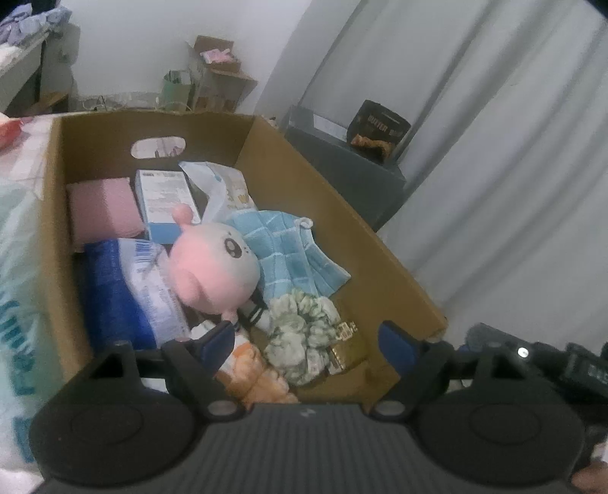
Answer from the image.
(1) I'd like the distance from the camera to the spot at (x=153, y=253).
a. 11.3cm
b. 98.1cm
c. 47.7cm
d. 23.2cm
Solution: d. 23.2cm
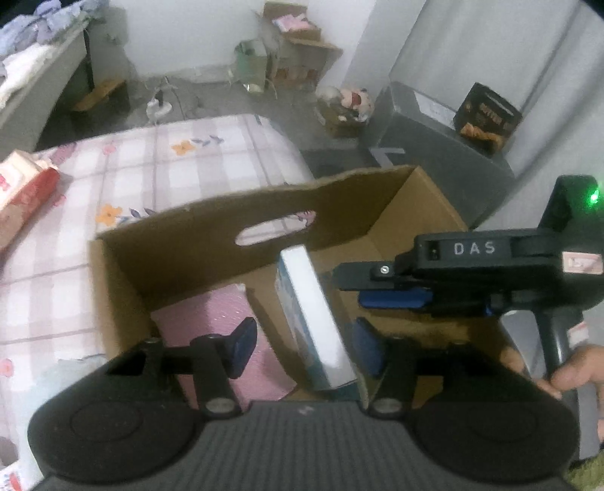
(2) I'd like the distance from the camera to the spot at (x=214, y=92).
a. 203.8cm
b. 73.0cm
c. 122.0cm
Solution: c. 122.0cm
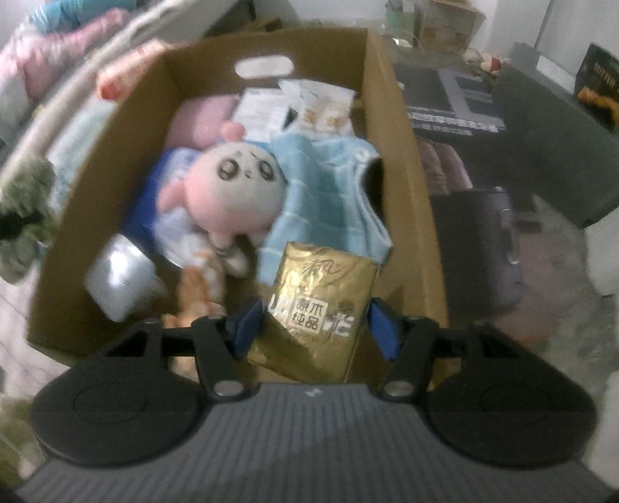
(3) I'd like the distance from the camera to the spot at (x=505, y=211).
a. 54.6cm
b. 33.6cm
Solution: b. 33.6cm
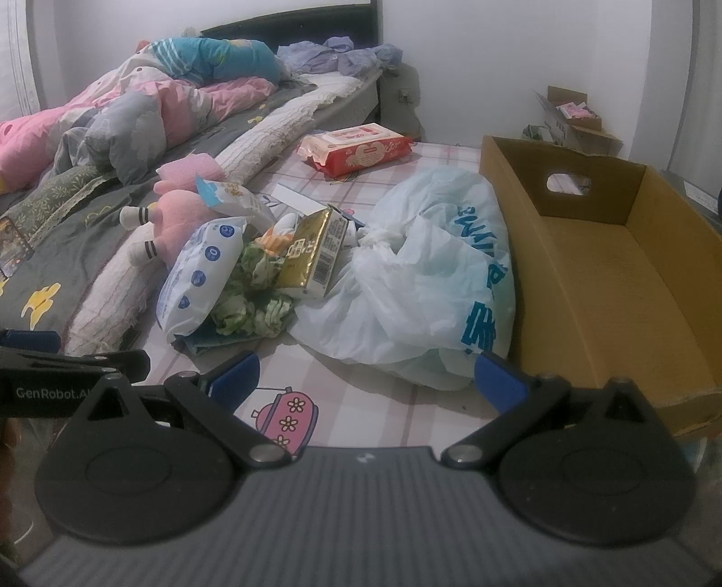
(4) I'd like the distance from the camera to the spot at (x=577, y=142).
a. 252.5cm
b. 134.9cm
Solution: b. 134.9cm
